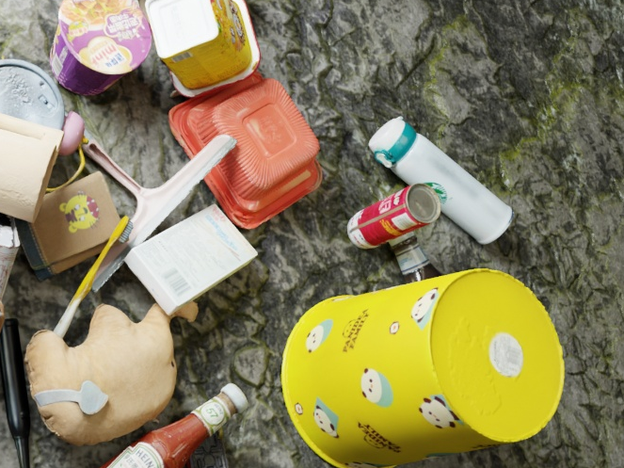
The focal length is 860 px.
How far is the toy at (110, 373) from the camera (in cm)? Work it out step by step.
Opposite edges: (26, 373), (176, 373)
Real size ≈ 16.5 cm
Apparent size = 176 − 26 = 150 px
Depth = focal length × real size ÷ apparent size = 860 × 16.5 ÷ 150 = 94.6 cm
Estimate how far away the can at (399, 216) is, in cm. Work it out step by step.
Opposite edges: (348, 236), (438, 196)
Real size ≈ 12.8 cm
Apparent size = √((438 − 348)² + (236 − 196)²) = 98 px
Depth = focal length × real size ÷ apparent size = 860 × 12.8 ÷ 98 = 112.3 cm
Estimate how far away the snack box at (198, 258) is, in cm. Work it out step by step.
Opposite edges: (144, 286), (235, 225)
Real size ≈ 12.9 cm
Apparent size = √((235 − 144)² + (286 − 225)²) = 110 px
Depth = focal length × real size ÷ apparent size = 860 × 12.9 ÷ 110 = 100.9 cm
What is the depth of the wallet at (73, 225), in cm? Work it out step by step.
Opposite edges: (21, 248), (114, 204)
Real size ≈ 11.4 cm
Apparent size = √((114 − 21)² + (248 − 204)²) = 103 px
Depth = focal length × real size ÷ apparent size = 860 × 11.4 ÷ 103 = 95.2 cm
